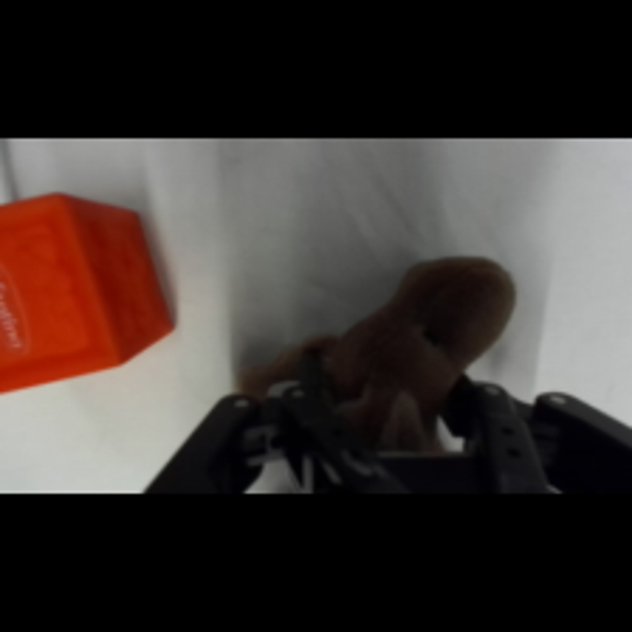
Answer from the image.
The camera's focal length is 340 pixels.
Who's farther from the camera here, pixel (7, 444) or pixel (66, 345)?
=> pixel (7, 444)
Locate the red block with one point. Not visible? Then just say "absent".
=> (71, 289)
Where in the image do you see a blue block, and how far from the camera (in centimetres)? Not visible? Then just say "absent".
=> absent
